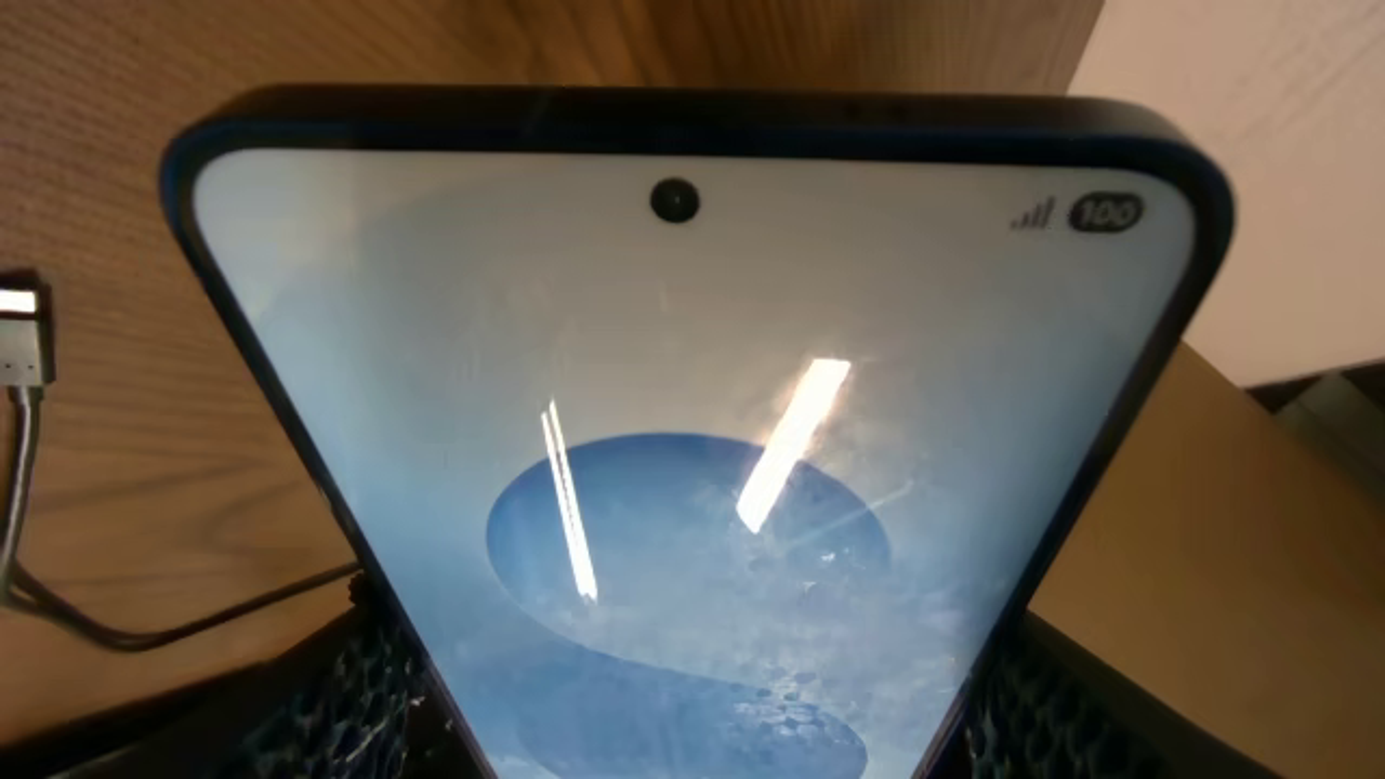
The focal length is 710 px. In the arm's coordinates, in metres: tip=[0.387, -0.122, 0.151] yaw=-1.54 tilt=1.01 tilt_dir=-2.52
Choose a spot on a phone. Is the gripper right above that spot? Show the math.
Phone: pixel (704, 353)
Going straight down, the gripper lands at: (690, 638)
Gap right in the picture ≈ 0.016 m
Gap up in the picture ≈ 0.047 m
Picture right, in the arm's axes = (cos(yaw), sin(yaw)) = (cos(-1.54), sin(-1.54)) = (0.031, -1.000)
Picture up, in the arm's axes = (-sin(yaw), cos(yaw)) = (1.000, 0.031)
Move = gap right * picture right + gap up * picture up = 0.016 * (0.031, -1.000) + 0.047 * (1.000, 0.031) = (0.047, -0.015) m
New position = tip + move = (0.387, -0.122) + (0.047, -0.015) = (0.434, -0.137) m
Length of the move = sqrt(0.047^2 + (-0.015)^2) = 0.049 m
Lined up (within 0.02 m)? 0.049 >= 0.02, so no
